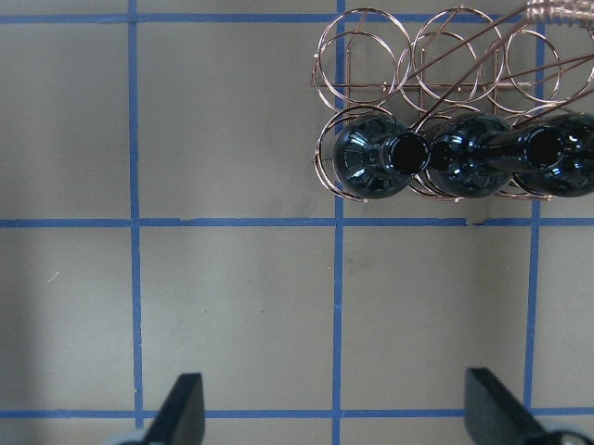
### the depth at the basket at (373, 86)?
The basket at (373, 86) lies at roughly 505 mm from the camera.

### What's the camera's distance to the bottles at (371, 157)?
From where the picture was taken, the bottles at (371, 157) are about 308 mm away.

### Which is farther away in this picture, the spot at (441, 179) or the spot at (317, 401)?
For the spot at (441, 179) versus the spot at (317, 401), the deeper object is the spot at (317, 401).

### distance camera the spot at (66, 411)
The spot at (66, 411) sits 532 mm from the camera.

### i need the depth for the spot at (60, 411)
Seen from the camera, the spot at (60, 411) lies at a depth of 532 mm.

### Camera-to-spot at (182, 70) range?
In camera coordinates, the spot at (182, 70) has a depth of 505 mm.

